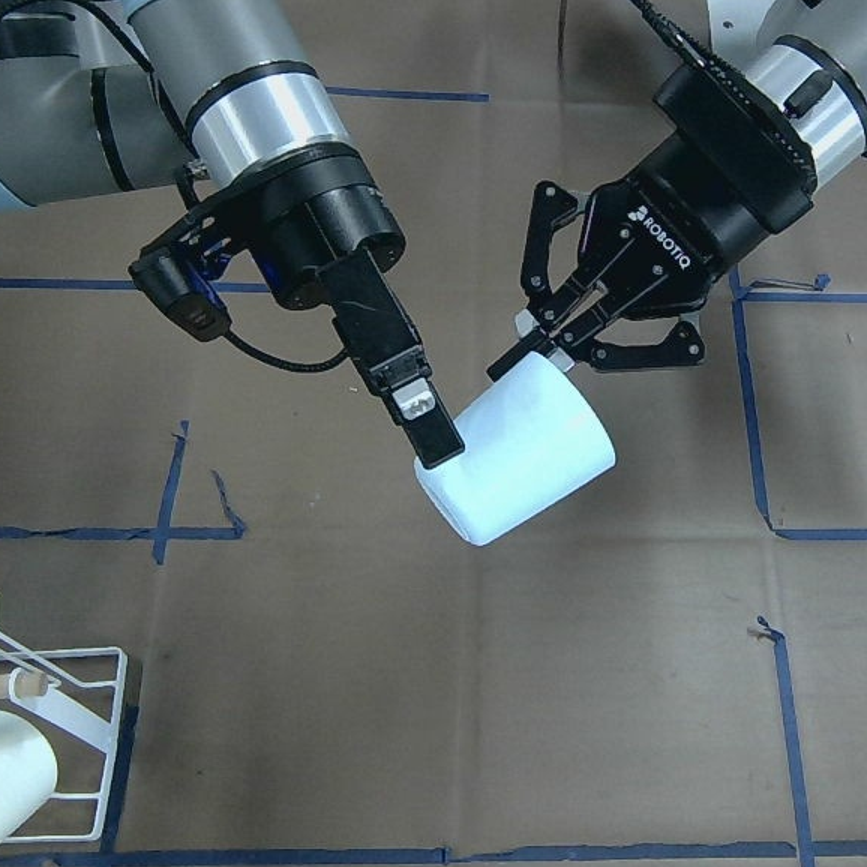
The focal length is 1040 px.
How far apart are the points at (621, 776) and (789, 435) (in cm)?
32.3
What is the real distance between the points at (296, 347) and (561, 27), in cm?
47.5
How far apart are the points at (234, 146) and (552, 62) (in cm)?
65.3
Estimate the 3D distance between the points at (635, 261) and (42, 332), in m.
0.63
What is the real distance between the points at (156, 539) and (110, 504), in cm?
5.3
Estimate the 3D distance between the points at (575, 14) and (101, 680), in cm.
80.6
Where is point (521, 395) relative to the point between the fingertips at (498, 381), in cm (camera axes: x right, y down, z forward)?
1.3, 0.7, -2.8
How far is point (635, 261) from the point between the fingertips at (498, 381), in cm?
9.6
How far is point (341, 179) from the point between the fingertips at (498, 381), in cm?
13.1
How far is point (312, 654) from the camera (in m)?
0.80
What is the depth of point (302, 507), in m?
0.86
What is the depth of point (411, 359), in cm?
47.4
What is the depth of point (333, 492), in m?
0.87
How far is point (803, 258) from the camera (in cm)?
100.8
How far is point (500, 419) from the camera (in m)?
0.52
